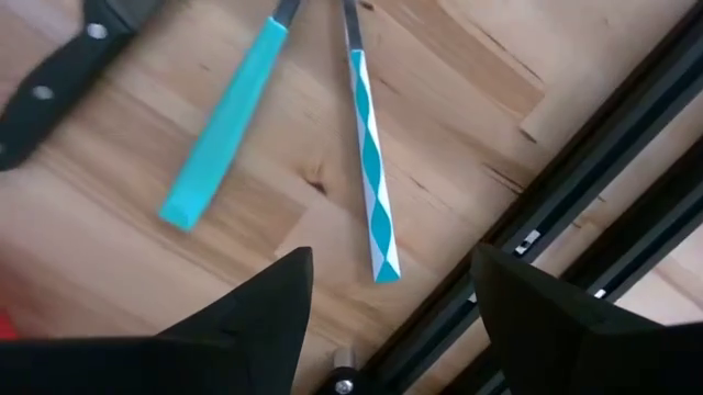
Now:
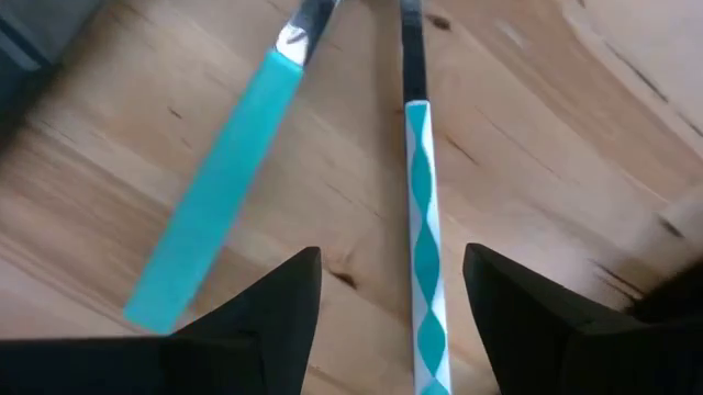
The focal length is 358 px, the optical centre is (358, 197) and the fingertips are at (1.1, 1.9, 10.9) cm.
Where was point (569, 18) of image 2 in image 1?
[440, 1]
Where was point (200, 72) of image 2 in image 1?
[221, 39]
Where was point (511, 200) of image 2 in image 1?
[424, 119]
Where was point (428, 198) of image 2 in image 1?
[368, 114]
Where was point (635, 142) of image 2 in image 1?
[493, 76]
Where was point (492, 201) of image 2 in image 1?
[412, 120]
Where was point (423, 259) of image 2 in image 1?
[369, 161]
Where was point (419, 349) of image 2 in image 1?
[373, 236]
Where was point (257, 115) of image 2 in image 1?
[257, 64]
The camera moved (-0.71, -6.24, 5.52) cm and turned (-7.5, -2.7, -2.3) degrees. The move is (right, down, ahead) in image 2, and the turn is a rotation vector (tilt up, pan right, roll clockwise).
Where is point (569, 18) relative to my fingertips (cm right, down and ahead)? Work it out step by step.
Match in image 1: (440, 1)
Lens distortion: small
Corrected for the turn = (440, 1) rotated by (7.5, 2.7, 2.3) degrees = (476, -64)
Shift in x = 476 - 569 = -93 px
Pixels from centre = 476 - 358 = 118 px
Depth = (focal length * move right - pixels from centre * move ahead) / shift = (358 * (-0.71) - 118 * 5.52) / (-93) = (-254.18 - 651.36) / (-93) = -905.54 / (-93) = 9.7 cm
Right of the camera = (x - centre x) * depth / focal length = (569 - 358) * 9.7 / 358 = 5.7 cm
Down from the camera = (y - centre y) * depth / focal length = (18 - 197) * 9.7 / 358 = -4.8 cm
From the fingertips = (right, down, depth) - fingertips = (5.7, -4.8, 9.7) - (1.1, 1.9, 10.9) = (4.6, -6.7, -1.2) cm
Between the fingers? no
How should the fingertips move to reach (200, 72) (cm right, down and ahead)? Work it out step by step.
Match in image 1: (221, 39)
Lens distortion: small
Corrected for the turn = (221, 39) rotated by (7.5, 2.7, 2.3) degrees = (239, -23)
Shift in y = -23 - 72 = -95 px
Pixels from centre = -23 - 197 = -220 px
Depth = (focal length * move down - pixels from centre * move ahead) / shift = (358 * (-6.24) - (-220) * 5.52) / (-95) = (-2233.92 - (-1214.4)) / (-95) = -1019.52 / (-95) = 10.7 cm
Right of the camera = (x - centre x) * depth / focal length = (200 - 358) * 10.7 / 358 = -4.7 cm
Down from the camera = (y - centre y) * depth / focal length = (72 - 197) * 10.7 / 358 = -3.7 cm
From the fingertips = (right, down, depth) - fingertips = (-4.7, -3.7, 10.7) - (1.1, 1.9, 10.9) = (-5.8, -5.6, -0.2) cm
Between the fingers? no
